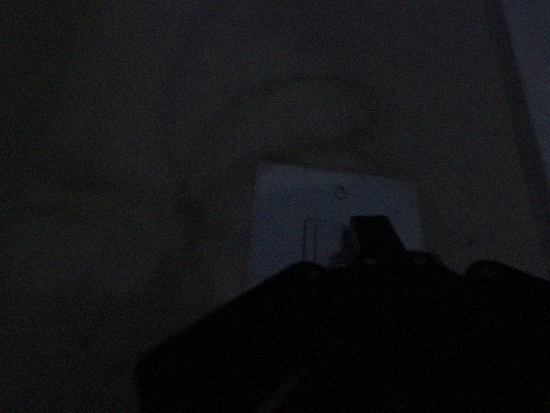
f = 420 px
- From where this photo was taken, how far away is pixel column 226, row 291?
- The scene depth at pixel column 226, row 291 is 0.178 metres.
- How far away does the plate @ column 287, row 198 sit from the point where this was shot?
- The plate @ column 287, row 198 lies at roughly 0.196 metres from the camera.
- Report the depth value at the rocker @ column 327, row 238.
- Looking through the camera, the rocker @ column 327, row 238 is about 0.191 metres away.
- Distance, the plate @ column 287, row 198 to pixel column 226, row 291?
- As the crow flies, the plate @ column 287, row 198 to pixel column 226, row 291 is 0.051 metres.
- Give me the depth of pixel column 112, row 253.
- The range from the camera to pixel column 112, row 253 is 0.176 metres.
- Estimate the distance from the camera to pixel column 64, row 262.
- The camera is separated from pixel column 64, row 262 by 0.171 metres.
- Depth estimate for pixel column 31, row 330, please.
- Pixel column 31, row 330 appears at a camera distance of 0.160 metres.
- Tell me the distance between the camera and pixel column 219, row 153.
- The z-distance from the camera to pixel column 219, row 153 is 0.201 metres.
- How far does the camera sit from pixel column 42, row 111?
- In camera coordinates, pixel column 42, row 111 has a depth of 0.193 metres.
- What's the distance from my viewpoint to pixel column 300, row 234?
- Judging by eye, pixel column 300, row 234 is 0.190 metres from the camera.
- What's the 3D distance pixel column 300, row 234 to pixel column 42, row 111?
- Straight-line distance, pixel column 300, row 234 to pixel column 42, row 111: 0.128 metres.
